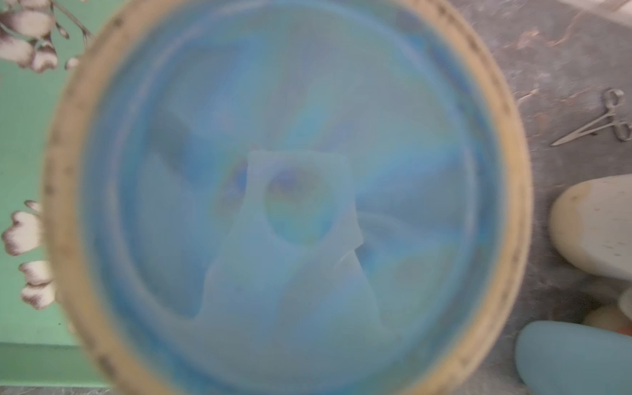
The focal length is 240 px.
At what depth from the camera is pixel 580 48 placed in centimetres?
28.3

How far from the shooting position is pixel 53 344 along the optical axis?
0.506 ft

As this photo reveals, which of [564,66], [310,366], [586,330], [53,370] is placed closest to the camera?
[310,366]

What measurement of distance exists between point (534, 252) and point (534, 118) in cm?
13.3

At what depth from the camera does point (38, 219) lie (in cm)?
15.7

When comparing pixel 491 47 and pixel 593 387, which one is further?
pixel 491 47

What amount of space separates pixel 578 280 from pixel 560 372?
11.2 cm

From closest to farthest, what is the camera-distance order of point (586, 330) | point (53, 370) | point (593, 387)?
1. point (53, 370)
2. point (593, 387)
3. point (586, 330)

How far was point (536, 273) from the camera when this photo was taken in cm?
24.1

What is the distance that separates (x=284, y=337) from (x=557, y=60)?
0.392 meters

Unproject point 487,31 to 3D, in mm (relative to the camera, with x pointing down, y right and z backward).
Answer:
(-166, 184, -255)

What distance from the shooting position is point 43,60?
0.164 m

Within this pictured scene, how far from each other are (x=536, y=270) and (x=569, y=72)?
0.716 ft

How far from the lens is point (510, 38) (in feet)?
0.857

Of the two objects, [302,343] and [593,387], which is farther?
[593,387]

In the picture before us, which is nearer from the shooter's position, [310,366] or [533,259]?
[310,366]

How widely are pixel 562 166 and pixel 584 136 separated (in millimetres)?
51

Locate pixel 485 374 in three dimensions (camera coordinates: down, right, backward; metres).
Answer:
(0.150, 0.153, -0.220)

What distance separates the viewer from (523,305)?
23.4cm

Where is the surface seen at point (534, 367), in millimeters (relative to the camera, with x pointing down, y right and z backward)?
(136, 188, -208)

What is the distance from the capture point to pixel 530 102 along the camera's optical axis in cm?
25.9

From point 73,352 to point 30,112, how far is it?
15.0 cm

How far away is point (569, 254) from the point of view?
0.235m
